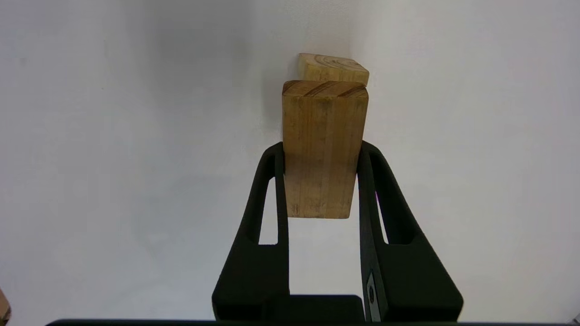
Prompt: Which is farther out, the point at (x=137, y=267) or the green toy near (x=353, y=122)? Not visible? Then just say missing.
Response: missing

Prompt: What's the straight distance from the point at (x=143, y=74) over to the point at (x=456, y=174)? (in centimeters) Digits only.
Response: 22.2

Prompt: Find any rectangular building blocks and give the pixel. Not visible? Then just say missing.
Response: (x=322, y=149)

